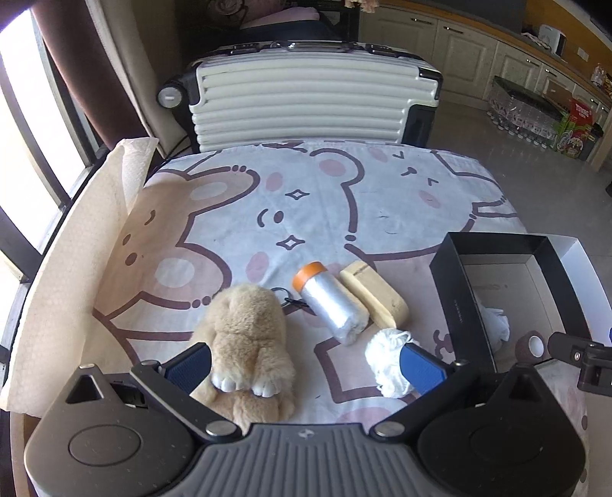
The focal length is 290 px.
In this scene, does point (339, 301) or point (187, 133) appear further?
point (187, 133)

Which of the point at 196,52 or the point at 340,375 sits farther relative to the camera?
the point at 196,52

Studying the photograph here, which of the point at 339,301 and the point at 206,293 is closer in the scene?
the point at 339,301

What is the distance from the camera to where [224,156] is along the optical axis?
503 millimetres

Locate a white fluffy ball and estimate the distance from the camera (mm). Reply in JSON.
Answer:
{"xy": [384, 359], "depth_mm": 267}

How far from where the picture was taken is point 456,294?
0.30 meters

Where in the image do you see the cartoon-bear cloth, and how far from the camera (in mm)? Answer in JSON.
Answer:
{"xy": [230, 214], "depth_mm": 427}

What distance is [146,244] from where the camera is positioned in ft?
1.32

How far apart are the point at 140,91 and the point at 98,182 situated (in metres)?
0.21

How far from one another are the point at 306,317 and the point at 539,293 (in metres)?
0.37

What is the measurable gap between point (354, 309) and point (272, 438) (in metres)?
0.24

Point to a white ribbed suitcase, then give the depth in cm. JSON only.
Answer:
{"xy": [302, 99], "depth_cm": 45.4}

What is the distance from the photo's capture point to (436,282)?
13.71 inches

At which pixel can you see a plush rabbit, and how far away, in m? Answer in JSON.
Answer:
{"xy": [245, 337], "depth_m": 0.245}

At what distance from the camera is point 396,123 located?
0.49 metres

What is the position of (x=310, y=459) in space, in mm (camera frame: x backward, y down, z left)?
(-51, 38, -1)

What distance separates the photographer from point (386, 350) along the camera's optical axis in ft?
0.89

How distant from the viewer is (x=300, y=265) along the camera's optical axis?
0.37 metres

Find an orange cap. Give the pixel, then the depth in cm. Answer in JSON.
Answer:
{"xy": [309, 276], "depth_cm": 31.6}

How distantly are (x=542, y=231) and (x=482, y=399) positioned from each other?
0.93 metres

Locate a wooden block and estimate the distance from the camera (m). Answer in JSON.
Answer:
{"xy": [375, 296], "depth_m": 0.297}

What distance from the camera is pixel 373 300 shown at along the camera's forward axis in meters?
0.30

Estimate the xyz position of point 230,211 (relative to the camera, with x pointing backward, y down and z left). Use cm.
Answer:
(-43.1, -10.7, 11.7)
